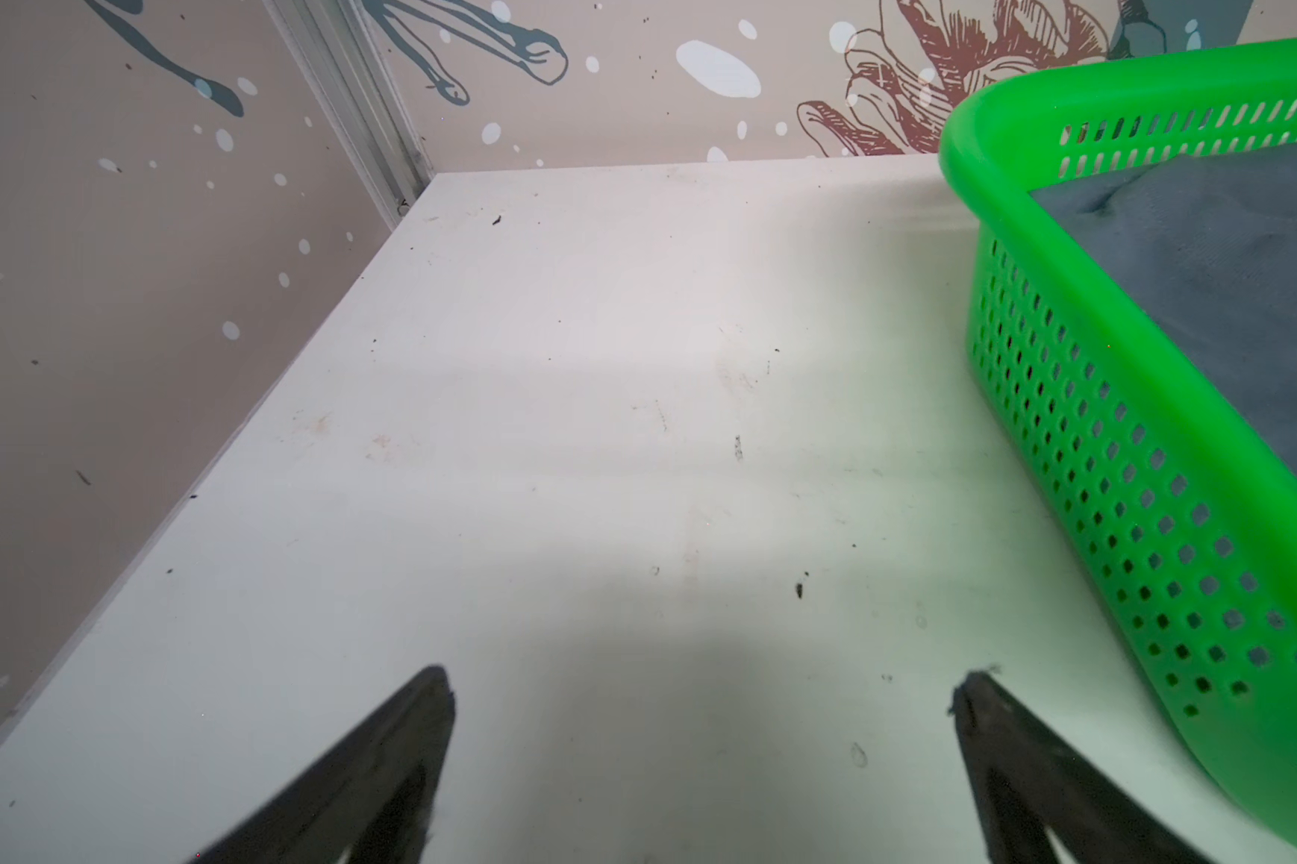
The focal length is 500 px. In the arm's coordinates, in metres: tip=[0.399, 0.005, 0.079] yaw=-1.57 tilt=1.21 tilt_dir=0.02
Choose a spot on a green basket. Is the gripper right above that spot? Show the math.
Green basket: pixel (1291, 722)
Where the gripper would land: (723, 763)
Offset right in the image ≈ 0.116 m
Offset up in the image ≈ -0.002 m
Image right, in the arm's axes = (cos(yaw), sin(yaw)) = (cos(-1.57), sin(-1.57)) = (0.001, -1.000)
Image up, in the arm's axes = (-sin(yaw), cos(yaw)) = (1.000, 0.001)
Move = offset right × image right + offset up × image up = 0.116 × (0.001, -1.000) + (-0.002) × (1.000, 0.001) = (-0.002, -0.116) m
New position = tip + move = (0.399, 0.005) + (-0.002, -0.116) = (0.397, -0.111) m
Length of the move = √((-0.002)² + (-0.116)²) = 0.116 m
Lined up (within 0.02 m)? 0.116 ≥ 0.02, so no
